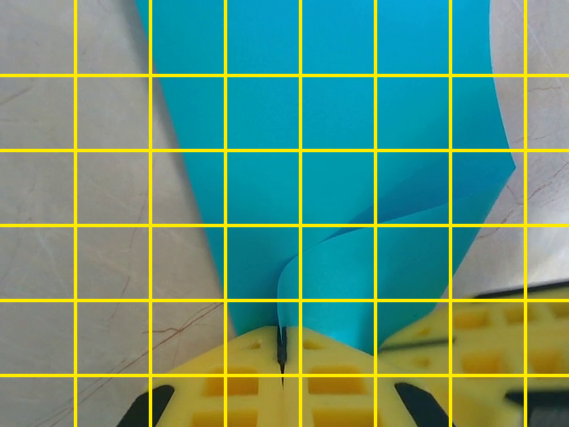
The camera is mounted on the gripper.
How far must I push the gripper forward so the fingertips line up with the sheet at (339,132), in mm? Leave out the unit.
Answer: 18
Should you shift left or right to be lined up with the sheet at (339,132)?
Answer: right
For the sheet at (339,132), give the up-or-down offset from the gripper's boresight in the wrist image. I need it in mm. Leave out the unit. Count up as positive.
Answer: 53
